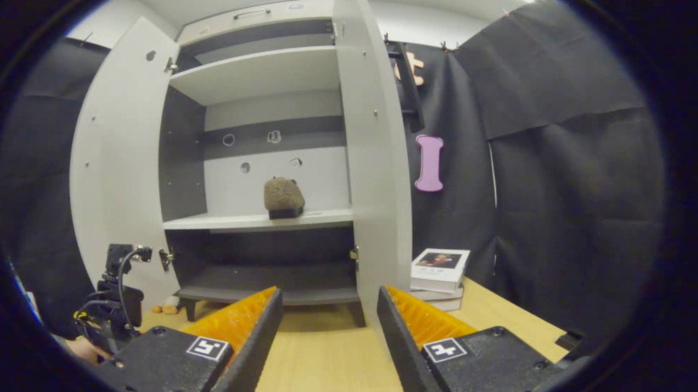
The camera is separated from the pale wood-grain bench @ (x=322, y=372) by 29 cm.
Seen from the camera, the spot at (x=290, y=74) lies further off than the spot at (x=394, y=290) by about 41 cm.
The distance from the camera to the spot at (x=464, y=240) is 102 cm.
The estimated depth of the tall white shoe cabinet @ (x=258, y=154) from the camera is 68 cm.
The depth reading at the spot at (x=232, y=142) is 66 cm.
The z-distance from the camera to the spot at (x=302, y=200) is 46 cm.
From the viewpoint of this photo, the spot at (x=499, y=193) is 96 cm away.
